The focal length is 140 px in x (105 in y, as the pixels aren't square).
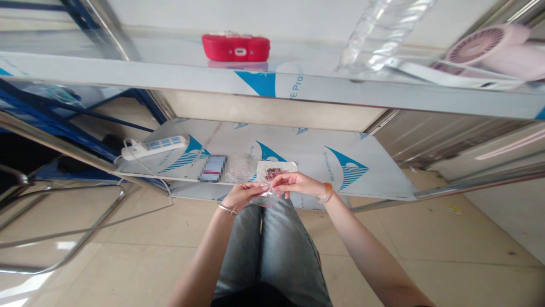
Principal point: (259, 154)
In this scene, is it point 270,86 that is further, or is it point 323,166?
point 323,166

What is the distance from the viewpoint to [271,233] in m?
0.400

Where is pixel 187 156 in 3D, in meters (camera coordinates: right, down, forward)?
(-0.317, 0.012, 0.596)

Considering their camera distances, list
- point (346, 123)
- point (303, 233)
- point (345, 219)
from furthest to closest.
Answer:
point (346, 123)
point (303, 233)
point (345, 219)

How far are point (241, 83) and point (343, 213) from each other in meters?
0.352

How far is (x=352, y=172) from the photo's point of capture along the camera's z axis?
56.9 centimetres

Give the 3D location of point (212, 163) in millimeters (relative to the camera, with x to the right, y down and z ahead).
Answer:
(-201, 51, 569)

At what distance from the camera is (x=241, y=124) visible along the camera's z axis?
801mm

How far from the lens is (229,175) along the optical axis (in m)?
0.534

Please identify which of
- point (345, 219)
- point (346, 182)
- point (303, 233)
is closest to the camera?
point (345, 219)

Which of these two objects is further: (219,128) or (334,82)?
(219,128)

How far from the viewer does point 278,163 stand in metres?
0.592

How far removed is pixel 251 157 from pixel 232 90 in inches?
17.79

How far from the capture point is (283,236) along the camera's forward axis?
1.249ft

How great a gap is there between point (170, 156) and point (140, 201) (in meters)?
0.665

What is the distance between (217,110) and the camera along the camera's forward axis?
0.763 metres

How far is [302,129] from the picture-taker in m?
0.783

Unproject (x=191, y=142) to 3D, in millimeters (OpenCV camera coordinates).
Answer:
(-334, -80, 663)

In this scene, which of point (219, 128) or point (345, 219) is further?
point (219, 128)

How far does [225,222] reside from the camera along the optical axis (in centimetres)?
28.7

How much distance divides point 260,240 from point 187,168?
420 mm

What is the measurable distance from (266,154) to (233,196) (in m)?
0.355

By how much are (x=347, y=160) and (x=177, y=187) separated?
0.990m
